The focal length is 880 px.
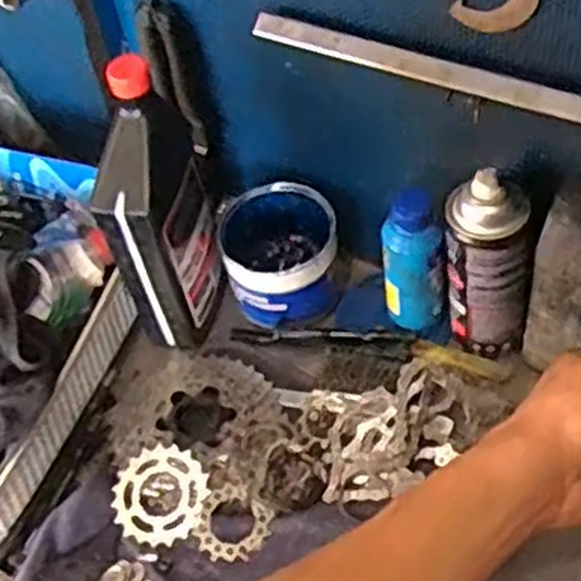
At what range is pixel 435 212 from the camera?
2.178ft

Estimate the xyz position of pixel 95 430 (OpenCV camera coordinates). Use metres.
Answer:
(-0.158, 0.113, 0.742)

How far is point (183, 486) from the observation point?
698 millimetres

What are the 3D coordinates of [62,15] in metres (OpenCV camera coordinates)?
(-0.210, -0.254, 0.815)

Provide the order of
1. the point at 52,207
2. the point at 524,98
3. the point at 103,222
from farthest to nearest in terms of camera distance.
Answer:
the point at 52,207 → the point at 103,222 → the point at 524,98

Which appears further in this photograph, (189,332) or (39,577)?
(189,332)

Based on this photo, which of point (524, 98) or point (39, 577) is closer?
point (524, 98)

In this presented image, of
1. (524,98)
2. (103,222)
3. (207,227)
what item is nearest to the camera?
(524,98)

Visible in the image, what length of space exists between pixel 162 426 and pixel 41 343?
0.377ft

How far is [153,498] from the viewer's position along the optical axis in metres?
0.700

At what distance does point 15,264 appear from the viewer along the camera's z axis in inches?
28.97

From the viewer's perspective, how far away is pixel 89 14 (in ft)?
2.571

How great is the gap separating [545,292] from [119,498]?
1.180 feet

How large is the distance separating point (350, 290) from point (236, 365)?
12.4cm

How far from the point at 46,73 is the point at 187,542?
0.485 m

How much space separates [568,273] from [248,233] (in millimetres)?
307

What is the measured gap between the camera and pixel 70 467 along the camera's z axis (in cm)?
72.2

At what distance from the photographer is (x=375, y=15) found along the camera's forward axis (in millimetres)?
609

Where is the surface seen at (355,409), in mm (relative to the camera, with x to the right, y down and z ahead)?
(53, 95, 712)

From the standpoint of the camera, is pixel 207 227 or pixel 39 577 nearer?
pixel 39 577

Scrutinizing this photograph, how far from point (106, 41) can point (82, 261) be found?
204mm

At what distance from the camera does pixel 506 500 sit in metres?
0.414

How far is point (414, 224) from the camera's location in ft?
2.187
